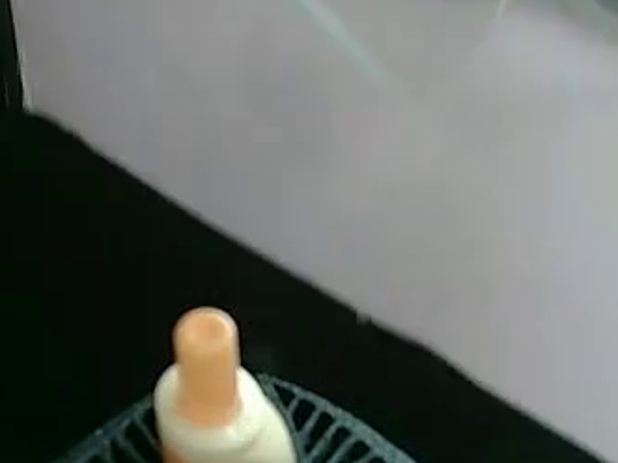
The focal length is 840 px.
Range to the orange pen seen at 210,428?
9.8 cm

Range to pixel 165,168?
66.3 cm

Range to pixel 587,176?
43.1 cm

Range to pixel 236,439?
9.8 cm

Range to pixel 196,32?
57.7 cm

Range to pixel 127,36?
63.0 cm

